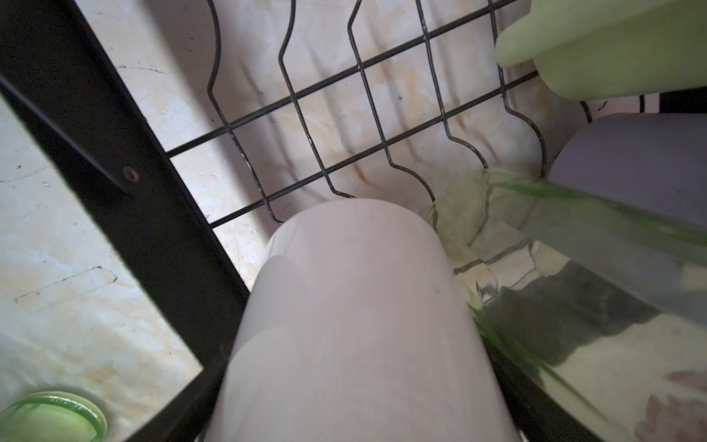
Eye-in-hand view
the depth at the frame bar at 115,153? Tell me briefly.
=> The range from the camera to the frame bar at 115,153 is 9 cm.
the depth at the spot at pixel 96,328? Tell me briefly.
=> The range from the camera to the spot at pixel 96,328 is 17 cm.
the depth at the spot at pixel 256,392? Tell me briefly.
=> The range from the camera to the spot at pixel 256,392 is 6 cm.
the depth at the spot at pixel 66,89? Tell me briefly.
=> The range from the camera to the spot at pixel 66,89 is 8 cm.
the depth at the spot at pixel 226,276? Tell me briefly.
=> The range from the camera to the spot at pixel 226,276 is 13 cm.
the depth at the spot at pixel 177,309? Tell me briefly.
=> The range from the camera to the spot at pixel 177,309 is 10 cm.
